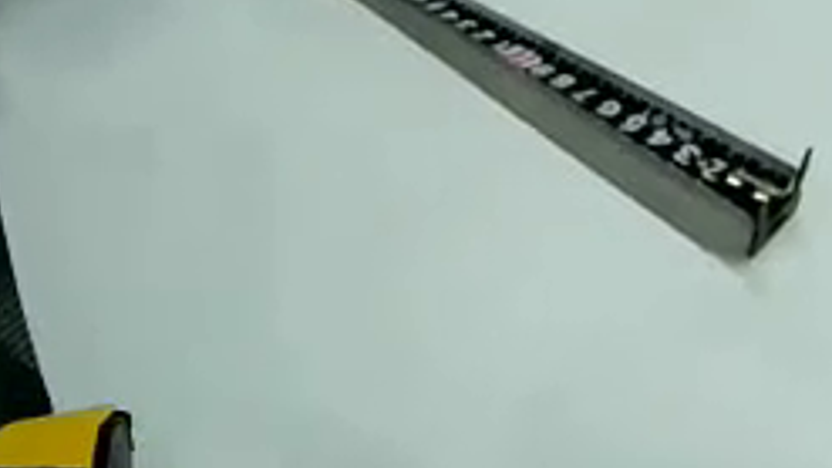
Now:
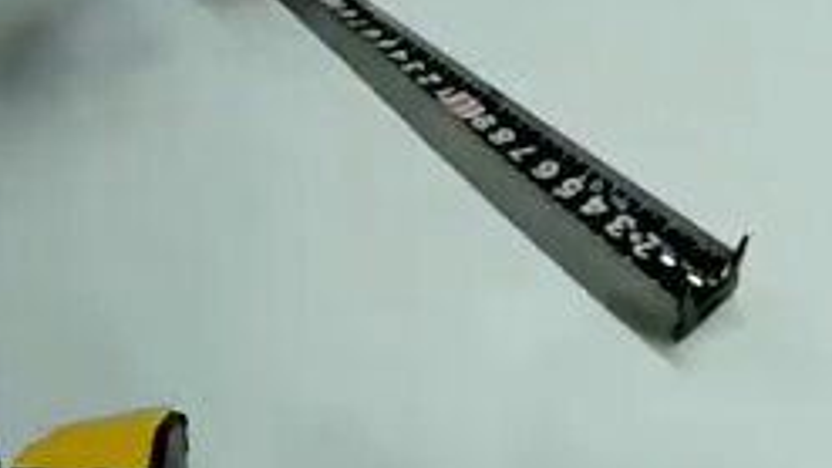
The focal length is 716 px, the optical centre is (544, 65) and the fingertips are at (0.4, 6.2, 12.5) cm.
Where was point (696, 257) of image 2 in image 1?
[762, 176]
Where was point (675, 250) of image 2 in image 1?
[742, 171]
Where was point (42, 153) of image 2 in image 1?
[86, 128]
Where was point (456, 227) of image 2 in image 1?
[518, 171]
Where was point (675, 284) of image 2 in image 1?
[746, 201]
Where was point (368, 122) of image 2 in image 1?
[425, 80]
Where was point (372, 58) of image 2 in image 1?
[422, 21]
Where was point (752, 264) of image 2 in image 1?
[814, 180]
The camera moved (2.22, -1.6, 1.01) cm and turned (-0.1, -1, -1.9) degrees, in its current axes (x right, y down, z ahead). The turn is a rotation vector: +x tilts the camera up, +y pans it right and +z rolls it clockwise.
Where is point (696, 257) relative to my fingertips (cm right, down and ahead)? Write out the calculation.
Match in image 1: (762, 176)
Lens distortion: small
With the camera's turn undone = (762, 176) rotated by (0.1, 1, 1.9) degrees = (772, 183)
Shift in x = 772 - 696 = 76 px
Pixels from centre = 772 - 544 = 228 px
Depth = (focal length × move right - pixels from centre × move ahead) / shift = (716 × 2.22 - 228 × 1.01) / 76 = (1589.52 - 230.28) / 76 = 1359.24 / 76 = 17.9 cm
Right of the camera ≈ 3.9 cm
Down from the camera ≈ 5.0 cm
From the fingertips = (right, down, depth) - fingertips = (3.9, 5.0, 17.9) - (0.4, 6.2, 12.5) = (3.5, -1.2, 5.4) cm
Between the fingers? no
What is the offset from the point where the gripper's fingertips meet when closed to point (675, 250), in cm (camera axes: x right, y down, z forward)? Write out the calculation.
Match in image 1: (742, 171)
Lens distortion: small
With the camera's turn undone = (742, 171) rotated by (0.1, 1, 1.9) degrees = (752, 177)
Shift in x = 752 - 675 = 77 px
Pixels from centre = 752 - 544 = 208 px
Depth = (focal length × move right - pixels from centre × move ahead) / shift = (716 × 2.22 - 208 × 1.01) / 77 = (1589.52 - 210.08) / 77 = 1379.44 / 77 = 17.9 cm
Right of the camera ≈ 3.4 cm
Down from the camera ≈ 4.8 cm
From the fingertips = (right, down, depth) - fingertips = (3.4, 4.8, 17.9) - (0.4, 6.2, 12.5) = (3.0, -1.4, 5.4) cm
Between the fingers? no
